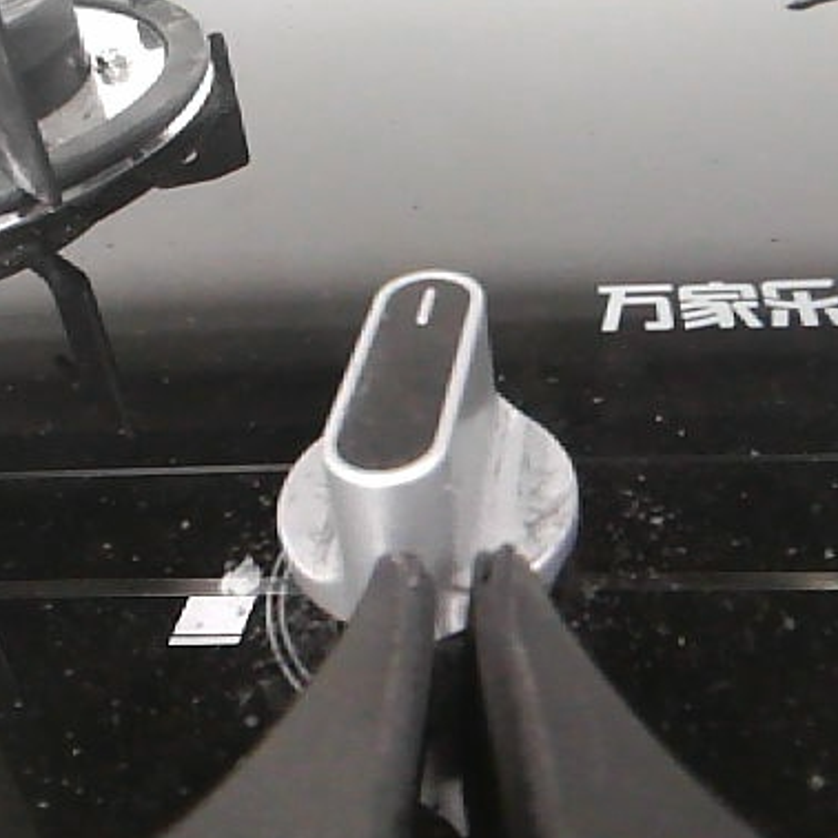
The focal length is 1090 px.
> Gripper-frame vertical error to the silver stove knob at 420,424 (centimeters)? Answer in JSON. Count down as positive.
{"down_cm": -1.1}
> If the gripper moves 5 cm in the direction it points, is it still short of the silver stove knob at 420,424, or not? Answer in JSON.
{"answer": false}
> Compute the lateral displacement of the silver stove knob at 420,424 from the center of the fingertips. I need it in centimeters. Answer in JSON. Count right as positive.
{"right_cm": -0.3}
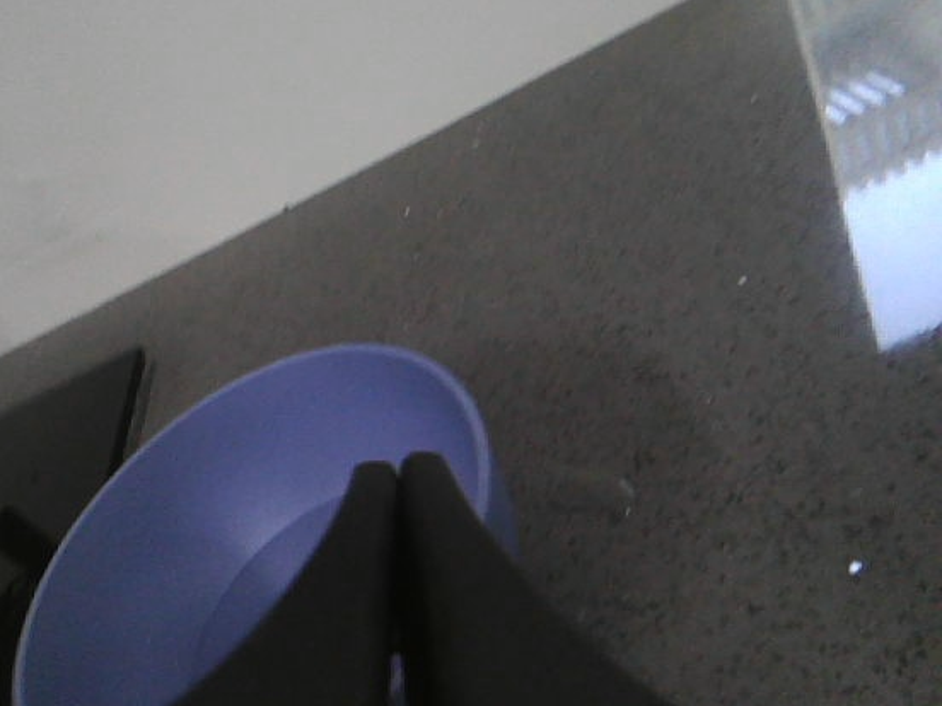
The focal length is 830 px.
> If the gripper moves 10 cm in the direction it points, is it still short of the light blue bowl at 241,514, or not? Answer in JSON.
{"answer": true}
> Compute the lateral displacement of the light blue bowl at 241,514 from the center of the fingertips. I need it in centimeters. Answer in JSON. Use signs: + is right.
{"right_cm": -5.7}
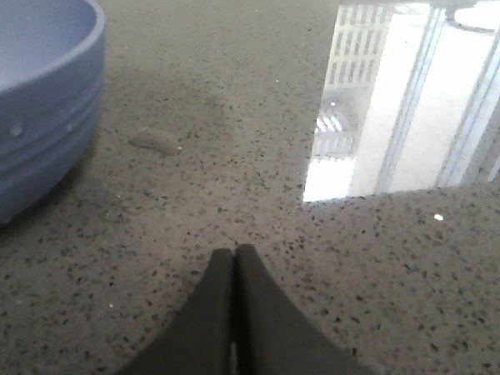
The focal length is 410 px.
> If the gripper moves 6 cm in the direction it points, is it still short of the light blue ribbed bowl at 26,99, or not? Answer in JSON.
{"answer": false}
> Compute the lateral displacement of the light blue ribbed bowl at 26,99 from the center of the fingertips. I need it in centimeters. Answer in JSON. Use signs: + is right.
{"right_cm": -6.6}
